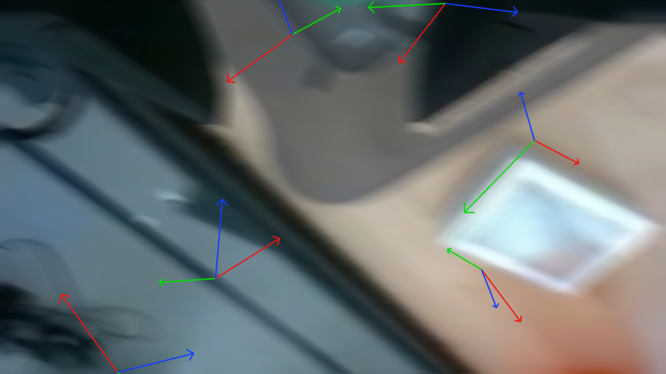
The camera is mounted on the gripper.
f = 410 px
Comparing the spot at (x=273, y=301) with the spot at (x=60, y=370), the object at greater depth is the spot at (x=60, y=370).
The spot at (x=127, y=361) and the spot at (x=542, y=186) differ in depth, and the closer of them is the spot at (x=542, y=186).
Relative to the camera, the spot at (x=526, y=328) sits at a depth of 1.0 ft.
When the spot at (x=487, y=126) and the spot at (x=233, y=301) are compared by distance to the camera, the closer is the spot at (x=487, y=126).
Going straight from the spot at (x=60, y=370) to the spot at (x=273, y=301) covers 4.4 ft.
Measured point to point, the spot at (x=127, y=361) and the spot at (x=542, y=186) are 7.9 ft apart.
